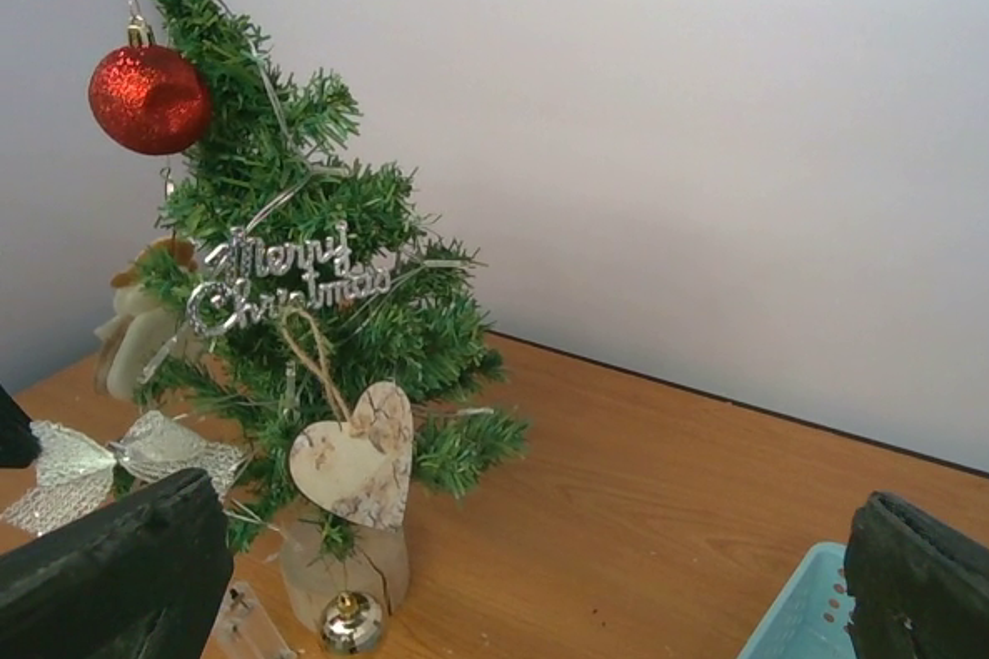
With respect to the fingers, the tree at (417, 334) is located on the left.
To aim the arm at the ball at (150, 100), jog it 0.17 m to the left and 0.01 m up.
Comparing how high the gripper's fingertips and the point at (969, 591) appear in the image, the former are higher.
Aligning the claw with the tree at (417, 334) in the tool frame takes 0.07 m to the left and 0.12 m down.
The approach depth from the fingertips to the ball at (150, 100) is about 0.21 m.
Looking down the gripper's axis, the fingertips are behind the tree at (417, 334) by 0.23 m.
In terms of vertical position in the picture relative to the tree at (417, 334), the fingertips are further down.
